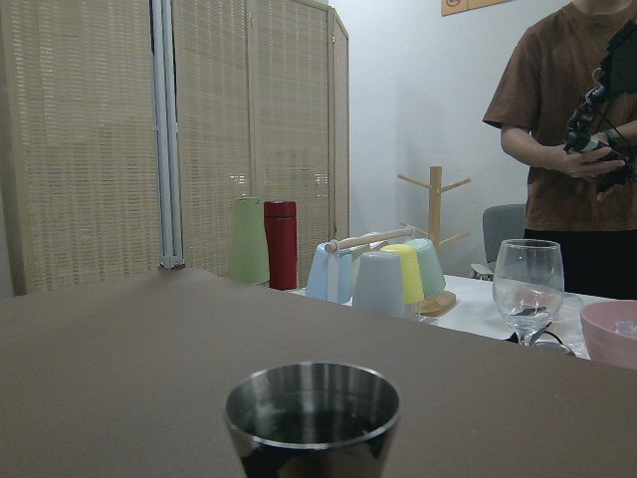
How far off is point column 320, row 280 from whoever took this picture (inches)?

28.2 in

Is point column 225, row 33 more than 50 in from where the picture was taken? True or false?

true

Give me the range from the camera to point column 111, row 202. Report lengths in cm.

128.2 cm

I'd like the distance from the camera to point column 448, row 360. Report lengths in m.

0.430 m

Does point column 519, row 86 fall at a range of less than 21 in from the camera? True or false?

false

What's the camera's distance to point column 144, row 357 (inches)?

17.6 in

